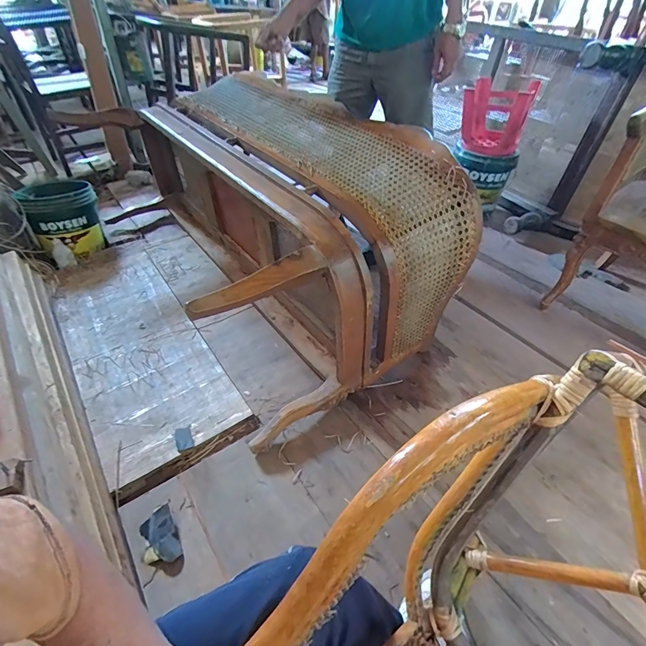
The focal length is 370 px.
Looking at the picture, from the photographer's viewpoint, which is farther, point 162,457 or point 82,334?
point 82,334

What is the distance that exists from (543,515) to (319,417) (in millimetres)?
609

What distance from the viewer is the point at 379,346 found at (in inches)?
43.60

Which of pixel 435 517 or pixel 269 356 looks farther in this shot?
pixel 269 356

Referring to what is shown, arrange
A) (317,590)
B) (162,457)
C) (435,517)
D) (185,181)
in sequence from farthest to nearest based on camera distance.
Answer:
(185,181) > (162,457) > (435,517) > (317,590)

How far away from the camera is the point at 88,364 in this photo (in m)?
1.218

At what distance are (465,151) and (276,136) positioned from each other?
1068mm

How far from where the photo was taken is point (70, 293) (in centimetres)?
146.9

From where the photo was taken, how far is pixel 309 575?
13.46 inches

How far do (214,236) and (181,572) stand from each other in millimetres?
1296

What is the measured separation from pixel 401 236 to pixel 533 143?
1711mm

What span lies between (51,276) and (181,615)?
1.541 metres

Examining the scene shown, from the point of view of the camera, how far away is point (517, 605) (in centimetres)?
78.5

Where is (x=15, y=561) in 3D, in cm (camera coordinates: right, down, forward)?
(-22.4, 17.4, 27.5)

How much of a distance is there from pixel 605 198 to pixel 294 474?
48.73 inches

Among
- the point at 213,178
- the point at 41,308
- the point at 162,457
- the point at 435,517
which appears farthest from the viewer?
the point at 213,178

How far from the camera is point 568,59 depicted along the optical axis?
2.054m

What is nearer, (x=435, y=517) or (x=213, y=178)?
(x=435, y=517)

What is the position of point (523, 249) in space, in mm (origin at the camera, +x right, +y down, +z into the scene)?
(979, -360, 1818)

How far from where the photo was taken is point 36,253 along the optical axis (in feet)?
5.092

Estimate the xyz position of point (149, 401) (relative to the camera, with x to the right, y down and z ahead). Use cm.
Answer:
(-51.9, 23.6, 112.6)

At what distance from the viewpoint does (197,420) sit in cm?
107.0

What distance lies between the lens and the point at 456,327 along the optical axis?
1.331m
